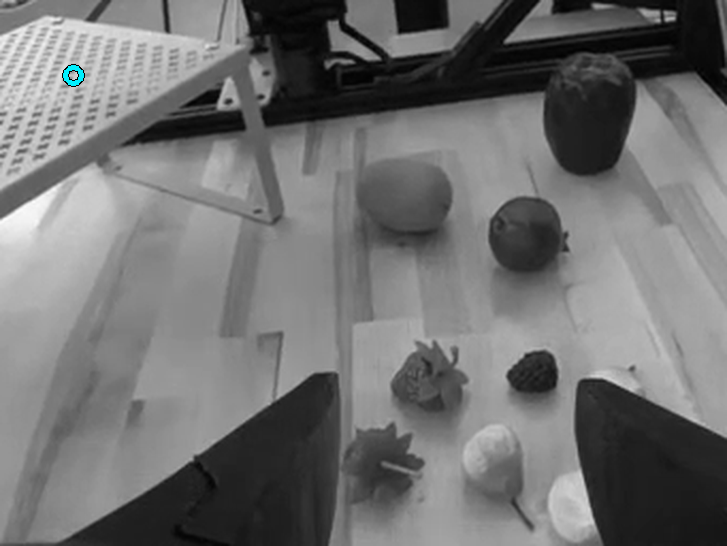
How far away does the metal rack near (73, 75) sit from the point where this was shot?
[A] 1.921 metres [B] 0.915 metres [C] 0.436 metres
C

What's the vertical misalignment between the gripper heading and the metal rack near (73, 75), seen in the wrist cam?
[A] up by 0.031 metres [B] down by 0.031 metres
A

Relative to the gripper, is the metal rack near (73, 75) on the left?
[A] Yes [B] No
A

